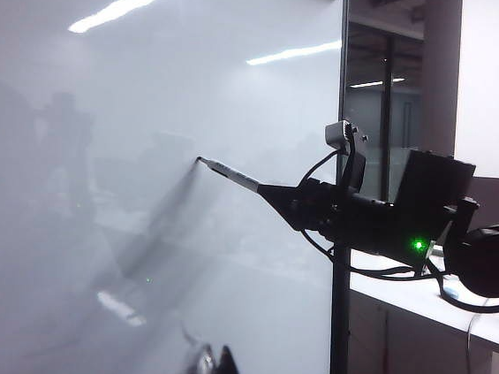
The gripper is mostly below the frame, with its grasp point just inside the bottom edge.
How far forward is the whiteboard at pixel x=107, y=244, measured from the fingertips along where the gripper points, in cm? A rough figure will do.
33 cm.

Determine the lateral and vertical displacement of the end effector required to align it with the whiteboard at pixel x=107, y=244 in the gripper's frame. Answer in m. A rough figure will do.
0.17 m left; 0.20 m down.

